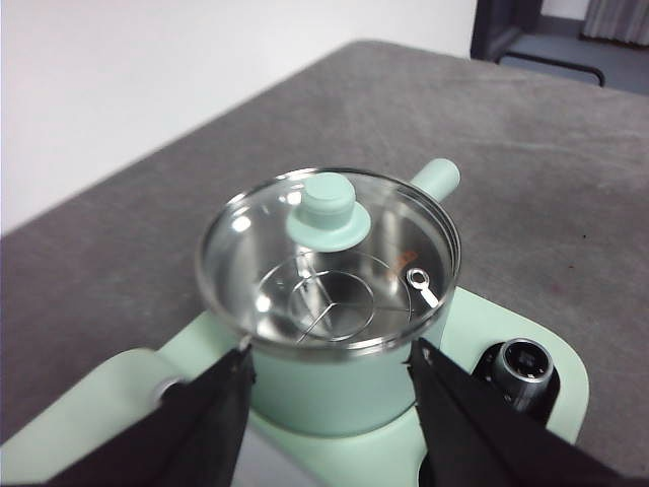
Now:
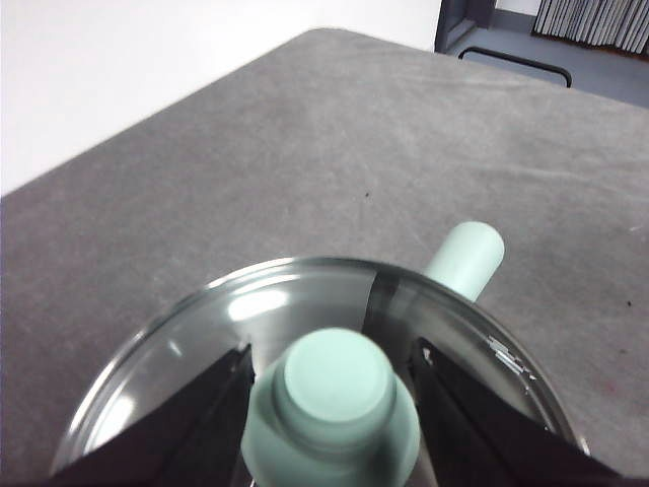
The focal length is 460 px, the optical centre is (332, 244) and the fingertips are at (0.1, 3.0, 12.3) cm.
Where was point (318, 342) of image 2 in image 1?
[321, 176]
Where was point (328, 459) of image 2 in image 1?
[322, 228]
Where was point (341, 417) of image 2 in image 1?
[327, 199]
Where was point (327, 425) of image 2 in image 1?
[320, 201]
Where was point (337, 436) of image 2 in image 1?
[325, 206]
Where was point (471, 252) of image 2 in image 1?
[437, 174]
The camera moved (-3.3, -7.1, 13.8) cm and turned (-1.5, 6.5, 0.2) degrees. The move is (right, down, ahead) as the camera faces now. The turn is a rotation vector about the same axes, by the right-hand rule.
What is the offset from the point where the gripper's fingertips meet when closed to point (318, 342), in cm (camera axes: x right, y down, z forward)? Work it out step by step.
In image 1: (321, 176)
Lens distortion: small
Corrected for the turn = (321, 176) rotated by (1.5, -6.5, -0.2) degrees = (268, 163)
Parallax in y = 163 − 342 = -179 px
Pixels from centre = 163 − 244 = -81 px
Depth = (focal length × move down − pixels from centre × move ahead) / parallax = (460 × (-7.1) − (-81) × 13.8) / (-179) = (-3266 − (-1117.8)) / (-179) = -2148.2 / (-179) = 12.0 cm
Right of the camera = (x − centre x) × depth / focal length = (318 − 332) × 12.0 / 460 = -0.4 cm
Down from the camera = (y − centre y) × depth / focal length = (342 − 244) × 12.0 / 460 = 2.6 cm
Offset = (right, down, depth) − fingertips = (-0.4, 2.6, 12.0) − (0.1, 3.0, 12.3) = (-0.5, -0.4, -0.3) cm
If I closed now, would that point be between the fingertips? yes
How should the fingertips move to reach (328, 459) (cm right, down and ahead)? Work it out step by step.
In image 1: (322, 228)
Lens distortion: small
Corrected for the turn = (322, 228) rotated by (1.5, -6.5, -0.2) degrees = (269, 216)
Parallax in y = 216 − 459 = -243 px
Pixels from centre = 216 − 244 = -28 px
Depth = (focal length × move down − pixels from centre × move ahead) / parallax = (460 × (-7.1) − (-28) × 13.8) / (-243) = (-3266 − (-386.4)) / (-243) = -2879.6 / (-243) = 11.9 cm
Right of the camera = (x − centre x) × depth / focal length = (328 − 332) × 11.9 / 460 = -0.1 cm
Down from the camera = (y − centre y) × depth / focal length = (459 − 244) × 11.9 / 460 = 5.6 cm
Offset = (right, down, depth) − fingertips = (-0.1, 5.6, 11.9) − (0.1, 3.0, 12.3) = (-0.2, 2.6, -0.4) cm
If I closed now, would that point be between the fingertips? no
